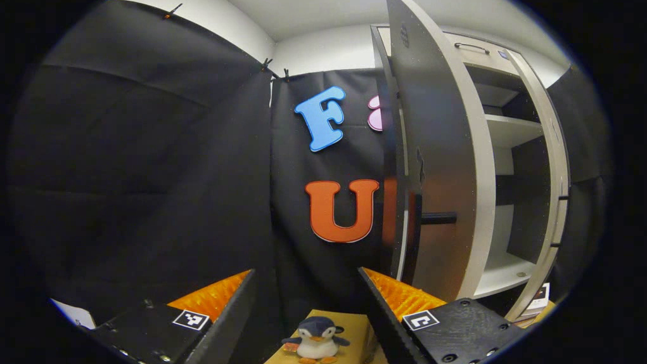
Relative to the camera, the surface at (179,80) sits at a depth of 45.3 cm.
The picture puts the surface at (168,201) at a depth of 47.6 cm.
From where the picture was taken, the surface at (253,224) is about 85.9 cm away.
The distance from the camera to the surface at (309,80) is 102.9 cm.
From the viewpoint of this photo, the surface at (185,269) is 50.2 cm away.
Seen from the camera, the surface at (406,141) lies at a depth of 35.2 cm.
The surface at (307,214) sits 98.8 cm from the camera.
